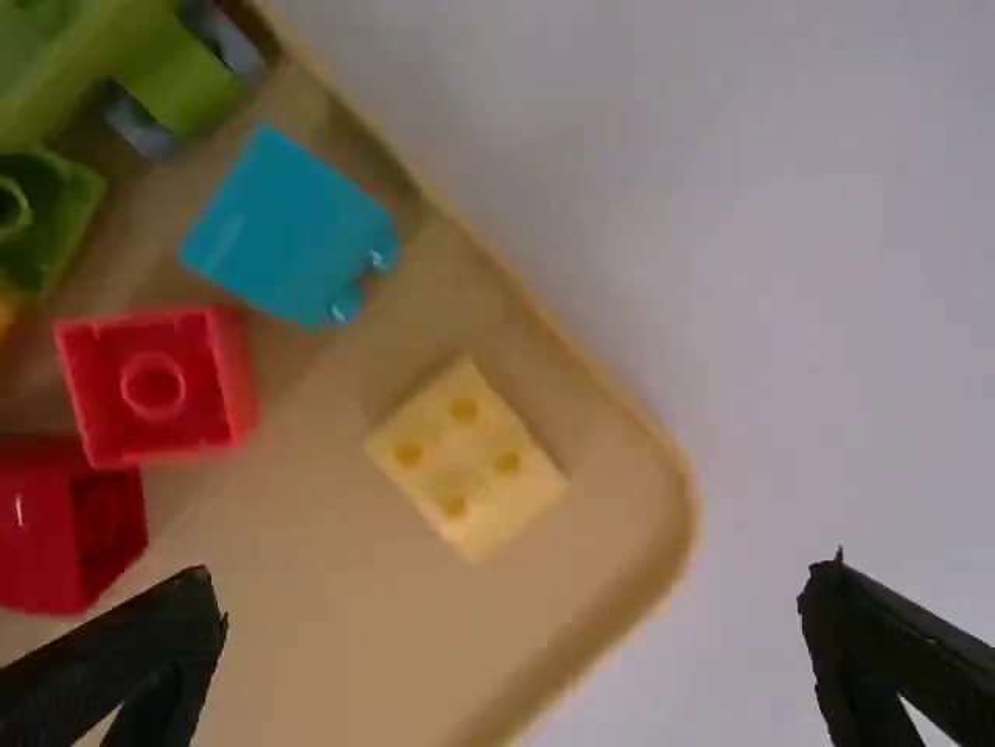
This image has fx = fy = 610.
Gripper fingertips — closer to the small green block at pixel <45, 234> or the teal block at pixel <288, 227>? Use a full sentence.
Out of the small green block at pixel <45, 234> and the teal block at pixel <288, 227>, the TCP is closer to the teal block.

For alignment with the red block at pixel <154, 389>, how should the TCP move sideways and vertically in the tool frame? Use a full sentence.
Relative to where the gripper currently aims, the red block at pixel <154, 389> lies 0.080 m to the left and 0.012 m up.

If the gripper moves 0.1 m in the direction it points, is it still short of the red block at pixel <154, 389>, or not? Answer yes or no.
No

How far do I shift left or right to line up with the loose pale yellow block at pixel <467, 459>? Use a full sentence.
I need to move sideways to line up with the loose pale yellow block at pixel <467, 459>, and the move is 0.011 m to the left.

With 0.08 m more along my pointing direction, would I still be short of the loose pale yellow block at pixel <467, 459>? Answer yes or no.
No

